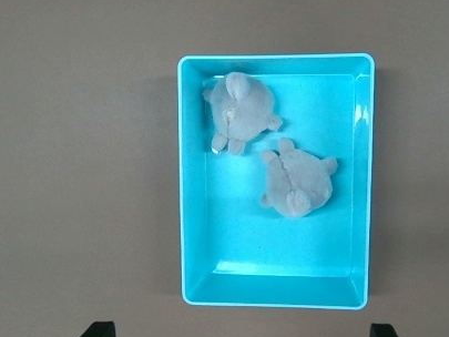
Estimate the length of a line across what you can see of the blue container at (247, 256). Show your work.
Real span: about 32.3 cm
Edge pixels: (276, 55), (276, 306)
Span in the image = 306 - 55 = 251 px
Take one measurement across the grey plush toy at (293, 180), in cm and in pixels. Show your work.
Real span: about 9.3 cm
Edge pixels: (268, 170), (330, 196)
Span in the image = sqrt((330 - 268)^2 + (196 - 170)^2) = 67 px
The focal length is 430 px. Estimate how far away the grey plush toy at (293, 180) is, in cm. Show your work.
Depth = focal length * real span / span in the image = 430 * 9.3 / 67 = 59.7 cm
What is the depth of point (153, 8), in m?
0.622
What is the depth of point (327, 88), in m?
0.619
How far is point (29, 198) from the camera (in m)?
0.668
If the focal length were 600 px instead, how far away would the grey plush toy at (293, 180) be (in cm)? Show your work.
Depth = focal length * real span / span in the image = 600 * 9.3 / 67 = 83.3 cm
